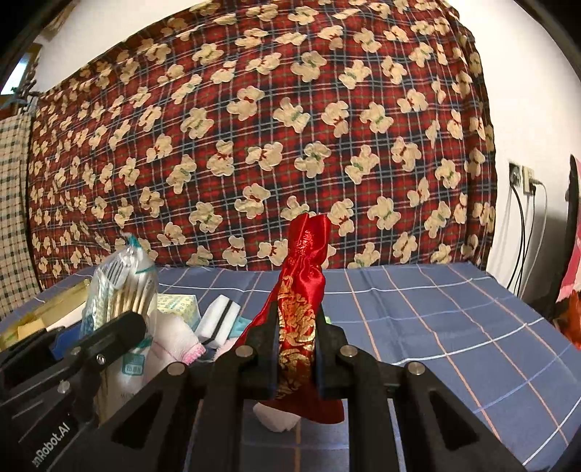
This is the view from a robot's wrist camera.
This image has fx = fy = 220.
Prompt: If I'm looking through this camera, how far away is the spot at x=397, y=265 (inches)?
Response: 18.5 inches.

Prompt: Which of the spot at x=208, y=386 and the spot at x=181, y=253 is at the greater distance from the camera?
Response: The spot at x=181, y=253.

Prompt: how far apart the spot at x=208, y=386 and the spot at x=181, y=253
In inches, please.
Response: 19.2 inches.

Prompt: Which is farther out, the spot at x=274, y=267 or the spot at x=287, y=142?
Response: The spot at x=274, y=267.

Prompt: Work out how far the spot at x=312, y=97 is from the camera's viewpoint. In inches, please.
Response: 14.8 inches.

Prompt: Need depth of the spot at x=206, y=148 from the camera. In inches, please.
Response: 15.7 inches.

